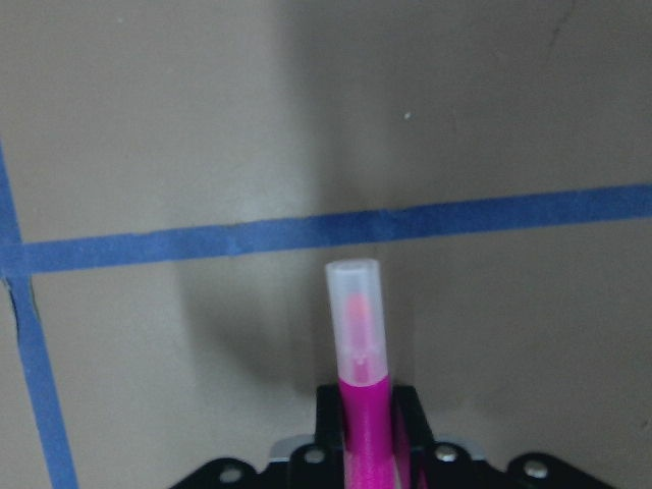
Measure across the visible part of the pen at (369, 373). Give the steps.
Actual size ~ 1.5 cm
Opposite edges: (339, 376), (387, 372)
Size in pixels = sqrt((387 - 339)**2 + (376 - 372)**2) = 48 px
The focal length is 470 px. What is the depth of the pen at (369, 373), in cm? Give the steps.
Depth = focal length * actual size / size in pixels = 470 * 1.5 / 48 = 14.7 cm
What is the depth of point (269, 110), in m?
0.140
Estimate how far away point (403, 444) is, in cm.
13.6
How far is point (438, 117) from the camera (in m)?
0.139
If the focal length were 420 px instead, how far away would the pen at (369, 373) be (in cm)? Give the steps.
Depth = focal length * actual size / size in pixels = 420 * 1.5 / 48 = 13.1 cm
